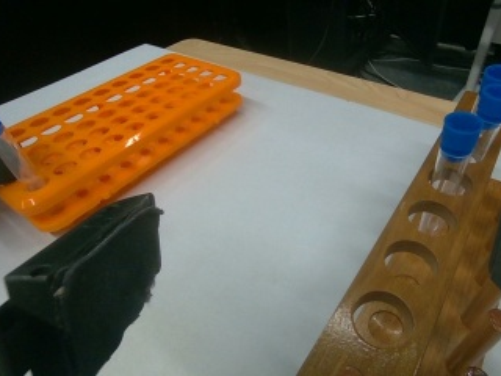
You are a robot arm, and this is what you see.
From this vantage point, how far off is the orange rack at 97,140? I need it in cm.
29.8 centimetres.

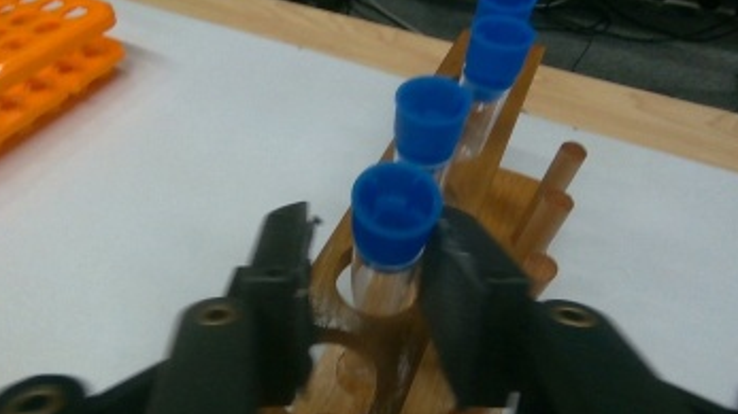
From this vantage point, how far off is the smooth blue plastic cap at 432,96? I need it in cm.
9.0 centimetres.

